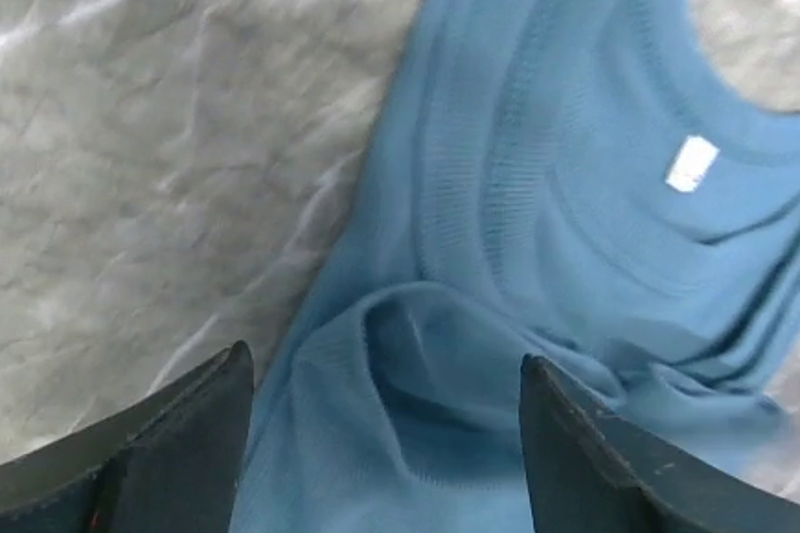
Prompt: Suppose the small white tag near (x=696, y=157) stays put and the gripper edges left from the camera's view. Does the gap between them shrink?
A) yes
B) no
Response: B

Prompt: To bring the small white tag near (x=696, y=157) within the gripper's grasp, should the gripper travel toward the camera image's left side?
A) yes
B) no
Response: B

